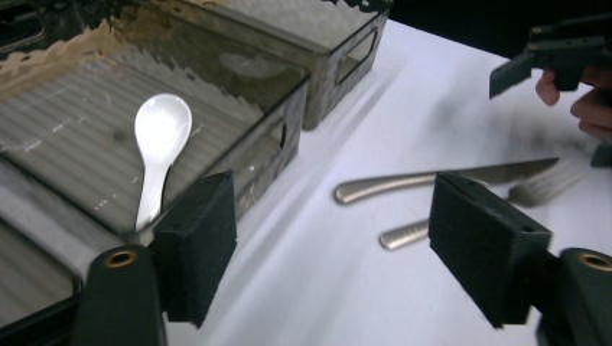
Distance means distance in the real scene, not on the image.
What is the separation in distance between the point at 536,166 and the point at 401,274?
18.6cm

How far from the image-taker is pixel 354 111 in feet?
1.020

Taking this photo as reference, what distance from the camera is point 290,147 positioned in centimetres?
24.1

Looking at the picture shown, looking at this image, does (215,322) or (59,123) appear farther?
(59,123)

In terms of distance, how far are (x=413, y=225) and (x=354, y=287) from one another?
0.069 meters

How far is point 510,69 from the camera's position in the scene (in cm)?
25.0

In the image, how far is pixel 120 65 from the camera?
314mm

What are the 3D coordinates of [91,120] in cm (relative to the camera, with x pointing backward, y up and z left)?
(-26.1, 4.4, 17.9)

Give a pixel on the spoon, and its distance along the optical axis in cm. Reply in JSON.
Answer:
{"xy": [159, 140], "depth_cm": 24.4}

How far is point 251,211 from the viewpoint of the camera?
22.4 centimetres

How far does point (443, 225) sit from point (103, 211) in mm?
212

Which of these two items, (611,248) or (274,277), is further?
(611,248)

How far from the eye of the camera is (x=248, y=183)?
205 mm

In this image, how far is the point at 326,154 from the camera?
26.9cm

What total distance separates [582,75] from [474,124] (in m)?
0.091

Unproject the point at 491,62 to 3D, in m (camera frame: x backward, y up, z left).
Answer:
(-0.414, 0.146, -0.249)

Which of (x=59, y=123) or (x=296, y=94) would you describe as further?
(x=59, y=123)

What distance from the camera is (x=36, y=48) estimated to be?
11.00 inches
